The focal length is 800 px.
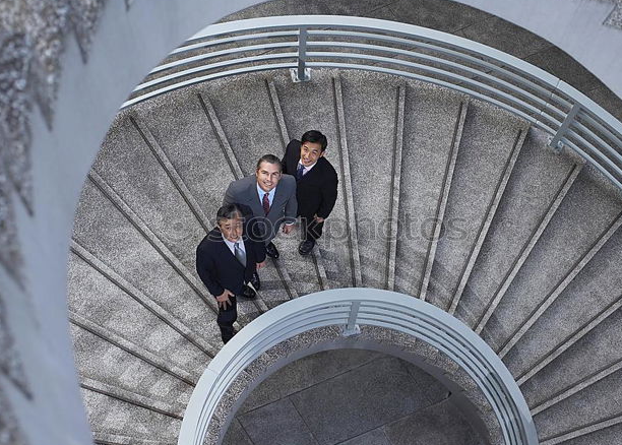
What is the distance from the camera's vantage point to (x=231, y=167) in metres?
7.93

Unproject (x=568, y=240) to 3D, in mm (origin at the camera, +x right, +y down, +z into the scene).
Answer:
(2631, 182, 8109)

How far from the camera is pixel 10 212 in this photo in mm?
3469

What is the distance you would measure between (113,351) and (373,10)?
205 inches

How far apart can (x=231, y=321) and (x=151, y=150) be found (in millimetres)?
2111

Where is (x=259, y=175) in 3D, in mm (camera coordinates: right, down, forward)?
(-406, -373, 6296)

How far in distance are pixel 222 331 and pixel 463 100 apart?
3.74 metres

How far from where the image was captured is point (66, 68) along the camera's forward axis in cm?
403

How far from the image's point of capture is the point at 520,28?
9666 millimetres

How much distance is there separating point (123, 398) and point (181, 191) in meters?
2.09

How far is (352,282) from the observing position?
758 cm

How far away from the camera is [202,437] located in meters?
6.22

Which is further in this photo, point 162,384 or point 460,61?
point 460,61

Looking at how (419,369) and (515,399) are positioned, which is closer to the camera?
(515,399)

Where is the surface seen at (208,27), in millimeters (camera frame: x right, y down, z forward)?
(-907, -1729, 7094)

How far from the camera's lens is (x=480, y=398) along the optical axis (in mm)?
7751

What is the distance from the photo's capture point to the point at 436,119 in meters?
8.56

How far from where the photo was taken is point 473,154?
27.6 feet

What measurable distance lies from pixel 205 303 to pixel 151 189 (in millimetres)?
1315

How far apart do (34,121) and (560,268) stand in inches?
226
